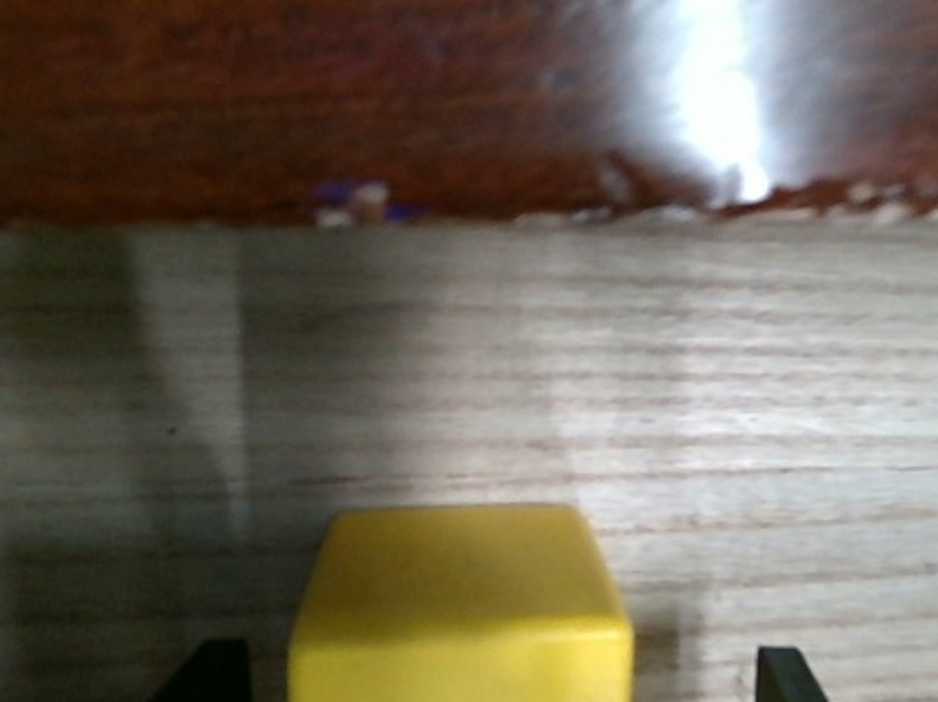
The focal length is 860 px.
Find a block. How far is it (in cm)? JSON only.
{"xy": [461, 640], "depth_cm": 12.1}
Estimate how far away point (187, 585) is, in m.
0.164
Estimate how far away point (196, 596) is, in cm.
16.5
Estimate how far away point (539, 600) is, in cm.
13.0
